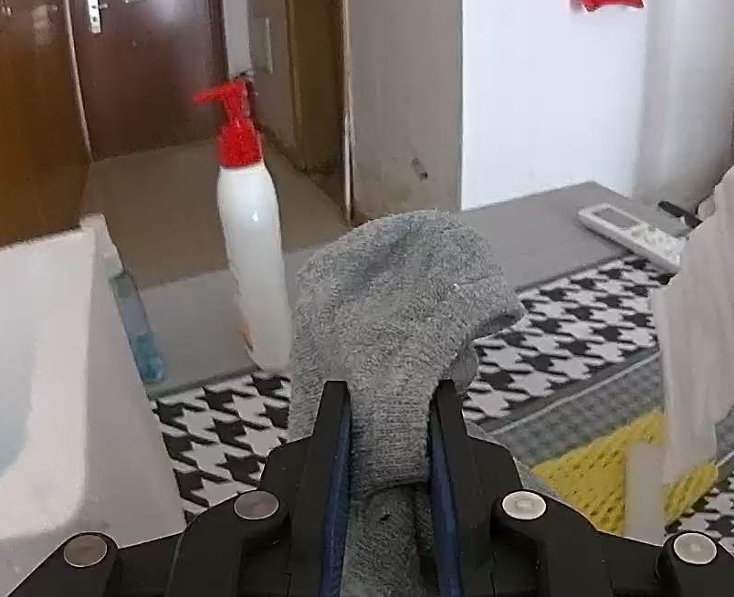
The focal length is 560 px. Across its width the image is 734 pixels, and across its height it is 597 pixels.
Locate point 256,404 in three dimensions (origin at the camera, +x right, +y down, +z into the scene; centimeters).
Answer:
(-7.4, 7.3, 37.3)

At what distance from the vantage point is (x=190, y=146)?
3.530 metres

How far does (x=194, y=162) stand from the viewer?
3.237 metres

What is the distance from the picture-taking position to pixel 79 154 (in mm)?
2996

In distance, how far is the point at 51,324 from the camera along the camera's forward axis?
173 mm

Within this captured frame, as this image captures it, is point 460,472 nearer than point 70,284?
Yes

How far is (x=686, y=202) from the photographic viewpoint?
6.443 ft

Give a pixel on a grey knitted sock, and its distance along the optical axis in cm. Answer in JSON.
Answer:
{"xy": [396, 310], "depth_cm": 12.9}

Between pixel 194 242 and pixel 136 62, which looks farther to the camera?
pixel 136 62

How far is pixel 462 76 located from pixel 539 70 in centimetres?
24.8

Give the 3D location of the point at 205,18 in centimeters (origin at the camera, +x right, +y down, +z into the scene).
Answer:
(-107.8, -181.2, 325.8)

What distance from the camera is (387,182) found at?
1.958 metres

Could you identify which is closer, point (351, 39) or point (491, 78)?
point (491, 78)

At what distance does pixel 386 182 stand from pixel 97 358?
1.845 meters

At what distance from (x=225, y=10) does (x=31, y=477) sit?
3.805 m

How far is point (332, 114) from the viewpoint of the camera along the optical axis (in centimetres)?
277.5

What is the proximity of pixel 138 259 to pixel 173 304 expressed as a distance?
1.871 meters

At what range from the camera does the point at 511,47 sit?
4.423 ft
